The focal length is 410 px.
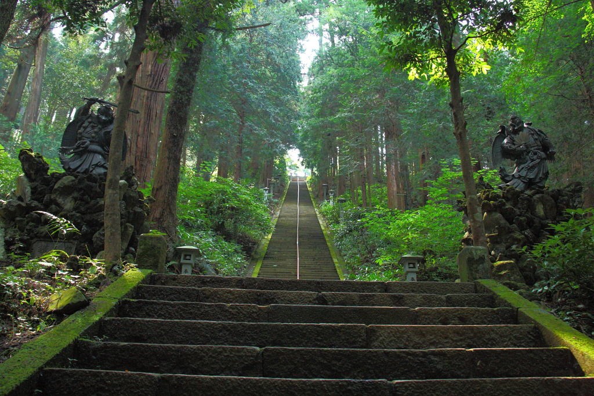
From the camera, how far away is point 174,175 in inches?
364

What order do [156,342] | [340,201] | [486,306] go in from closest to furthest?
[156,342] → [486,306] → [340,201]

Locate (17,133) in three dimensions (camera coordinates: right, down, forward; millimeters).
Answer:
(-21071, -4836, 30641)

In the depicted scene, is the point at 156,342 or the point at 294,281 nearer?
the point at 156,342

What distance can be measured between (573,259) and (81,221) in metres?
7.16

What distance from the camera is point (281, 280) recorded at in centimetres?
513

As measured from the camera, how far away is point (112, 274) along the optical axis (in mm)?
5109

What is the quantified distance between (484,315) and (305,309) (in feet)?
6.34

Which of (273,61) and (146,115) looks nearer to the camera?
(146,115)

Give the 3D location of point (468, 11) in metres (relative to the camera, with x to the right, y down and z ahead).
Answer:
(2.99, -3.23, 7.05)

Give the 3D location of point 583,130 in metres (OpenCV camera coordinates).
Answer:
(8.22, -1.92, 11.66)

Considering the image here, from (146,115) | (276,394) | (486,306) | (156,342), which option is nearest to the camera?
(276,394)

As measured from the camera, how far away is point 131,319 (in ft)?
12.8

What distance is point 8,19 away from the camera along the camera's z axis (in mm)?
5176

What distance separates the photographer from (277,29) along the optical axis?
21.1 meters

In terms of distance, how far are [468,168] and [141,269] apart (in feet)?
16.8

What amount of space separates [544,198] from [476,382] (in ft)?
20.1

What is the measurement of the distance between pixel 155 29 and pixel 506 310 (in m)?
7.17

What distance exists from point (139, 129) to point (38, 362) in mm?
9352

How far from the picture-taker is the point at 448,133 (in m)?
14.8

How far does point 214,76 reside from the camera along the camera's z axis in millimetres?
16719

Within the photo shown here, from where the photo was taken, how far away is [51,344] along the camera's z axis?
3254mm

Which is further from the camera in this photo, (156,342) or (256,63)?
(256,63)
